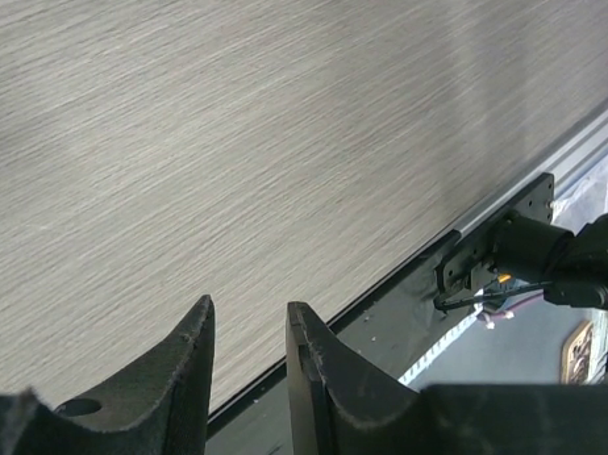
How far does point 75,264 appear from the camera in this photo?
10.51 inches

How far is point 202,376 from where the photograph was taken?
0.339 feet

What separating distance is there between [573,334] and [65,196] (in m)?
0.792

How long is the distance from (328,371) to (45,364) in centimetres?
24.0

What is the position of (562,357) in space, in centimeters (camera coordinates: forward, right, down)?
(81.3, 39.5, 19.9)

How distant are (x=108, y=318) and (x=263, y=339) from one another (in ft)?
0.413

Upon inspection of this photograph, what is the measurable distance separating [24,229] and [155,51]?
11.2 cm

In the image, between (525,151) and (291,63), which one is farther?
(525,151)

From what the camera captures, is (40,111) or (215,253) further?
(215,253)

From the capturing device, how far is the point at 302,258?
0.381 metres

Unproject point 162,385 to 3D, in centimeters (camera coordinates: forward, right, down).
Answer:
(8.0, -2.2, 2.5)

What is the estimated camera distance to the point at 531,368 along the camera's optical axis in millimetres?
753

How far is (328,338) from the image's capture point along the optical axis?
10.8cm

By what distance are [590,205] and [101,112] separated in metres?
0.662

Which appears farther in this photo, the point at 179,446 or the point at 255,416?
the point at 255,416

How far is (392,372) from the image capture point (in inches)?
19.94

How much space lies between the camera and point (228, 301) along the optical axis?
346mm

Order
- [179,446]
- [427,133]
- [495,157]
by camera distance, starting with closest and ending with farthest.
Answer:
1. [179,446]
2. [427,133]
3. [495,157]

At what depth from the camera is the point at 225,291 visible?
13.45 inches

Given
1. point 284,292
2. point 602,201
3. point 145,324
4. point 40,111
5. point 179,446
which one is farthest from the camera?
point 602,201

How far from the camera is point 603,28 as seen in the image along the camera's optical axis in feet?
1.919

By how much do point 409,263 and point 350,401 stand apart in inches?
16.42

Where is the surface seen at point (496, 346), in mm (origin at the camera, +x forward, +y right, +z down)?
(652, 237, 148)
